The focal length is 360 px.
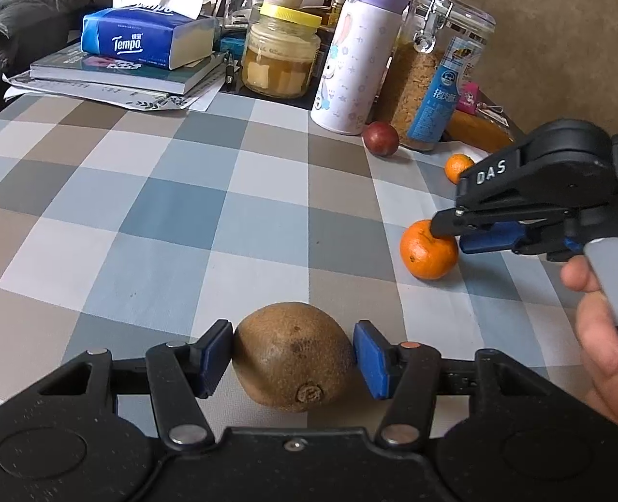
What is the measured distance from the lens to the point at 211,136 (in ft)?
1.03

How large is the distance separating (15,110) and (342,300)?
0.39 m

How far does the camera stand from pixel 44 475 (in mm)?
39

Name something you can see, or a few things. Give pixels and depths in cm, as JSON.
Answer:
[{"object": "mandarin", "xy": [426, 258], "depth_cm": 23.5}, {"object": "brown kiwi", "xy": [293, 358], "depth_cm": 13.0}, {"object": "checked tablecloth", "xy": [177, 218], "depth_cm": 23.3}]

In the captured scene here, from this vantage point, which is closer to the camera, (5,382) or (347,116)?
(5,382)

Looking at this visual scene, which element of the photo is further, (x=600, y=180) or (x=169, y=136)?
(x=169, y=136)

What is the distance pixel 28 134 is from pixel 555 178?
0.39 metres

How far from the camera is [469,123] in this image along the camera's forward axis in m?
0.51

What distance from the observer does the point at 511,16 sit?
3.729 feet

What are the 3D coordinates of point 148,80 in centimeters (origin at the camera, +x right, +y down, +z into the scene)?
(-17.8, -19.0, 34.2)

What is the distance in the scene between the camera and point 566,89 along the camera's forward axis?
1.33m

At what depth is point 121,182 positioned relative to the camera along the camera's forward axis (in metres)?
0.24

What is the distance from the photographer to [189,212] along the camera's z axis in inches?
9.45

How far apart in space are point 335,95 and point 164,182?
0.673 feet

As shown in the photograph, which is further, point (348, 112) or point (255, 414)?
point (348, 112)

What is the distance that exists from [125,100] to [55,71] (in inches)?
5.37

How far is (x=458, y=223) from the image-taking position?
19.6 centimetres

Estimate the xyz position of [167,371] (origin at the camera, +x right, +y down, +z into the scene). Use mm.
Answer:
(-35, 30, 82)
